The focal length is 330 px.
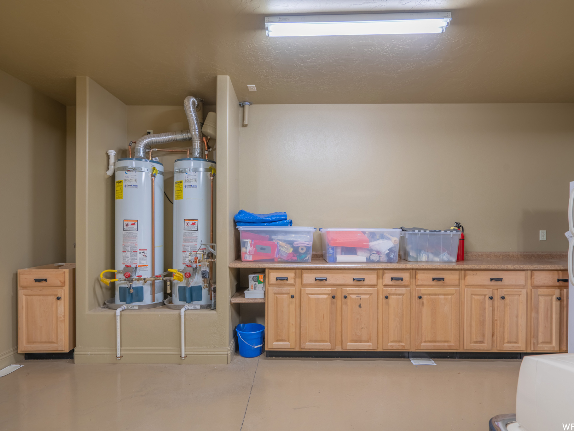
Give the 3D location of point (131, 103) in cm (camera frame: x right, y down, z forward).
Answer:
(-187, -135, 389)

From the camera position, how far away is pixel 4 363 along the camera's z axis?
9.73 feet

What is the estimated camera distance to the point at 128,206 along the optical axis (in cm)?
328

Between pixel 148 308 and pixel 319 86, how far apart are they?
2.88 meters

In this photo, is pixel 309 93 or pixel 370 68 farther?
pixel 309 93

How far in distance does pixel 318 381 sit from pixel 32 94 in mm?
4014

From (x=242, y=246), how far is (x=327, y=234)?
89cm

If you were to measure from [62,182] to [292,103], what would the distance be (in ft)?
9.43

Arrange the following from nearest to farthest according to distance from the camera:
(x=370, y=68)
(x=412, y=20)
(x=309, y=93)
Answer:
(x=412, y=20) < (x=370, y=68) < (x=309, y=93)

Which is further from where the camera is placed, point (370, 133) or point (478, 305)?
point (370, 133)

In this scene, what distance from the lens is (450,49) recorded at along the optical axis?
2704mm

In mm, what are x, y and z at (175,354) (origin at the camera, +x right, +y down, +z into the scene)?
(-1086, 1347, 3133)

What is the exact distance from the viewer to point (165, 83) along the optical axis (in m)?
3.31

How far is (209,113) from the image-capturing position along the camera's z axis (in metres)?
3.62

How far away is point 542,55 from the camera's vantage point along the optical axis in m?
2.80

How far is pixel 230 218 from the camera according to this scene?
10.8 ft

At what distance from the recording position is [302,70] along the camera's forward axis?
3049mm

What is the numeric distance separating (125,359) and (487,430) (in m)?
3.03

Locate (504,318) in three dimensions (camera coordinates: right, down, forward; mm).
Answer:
(2116, 1007, 3266)

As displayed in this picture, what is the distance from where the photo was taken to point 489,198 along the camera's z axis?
395cm

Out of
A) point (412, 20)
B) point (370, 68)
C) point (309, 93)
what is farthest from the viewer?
point (309, 93)

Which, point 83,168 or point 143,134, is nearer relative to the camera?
point 83,168

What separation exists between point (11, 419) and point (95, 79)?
9.66 ft
